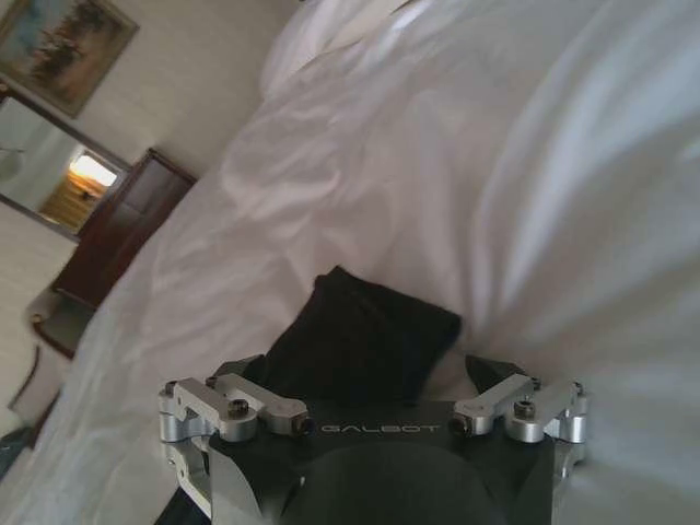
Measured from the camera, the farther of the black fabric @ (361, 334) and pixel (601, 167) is the black fabric @ (361, 334).
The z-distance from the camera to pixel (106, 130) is three hundred four centimetres.
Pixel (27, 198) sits two hundred ninety-seven centimetres from the camera.
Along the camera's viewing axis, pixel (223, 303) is forty-eight centimetres out.
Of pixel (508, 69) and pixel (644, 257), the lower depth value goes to pixel (644, 257).
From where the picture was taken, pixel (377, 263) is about twenty-seven centimetres away.
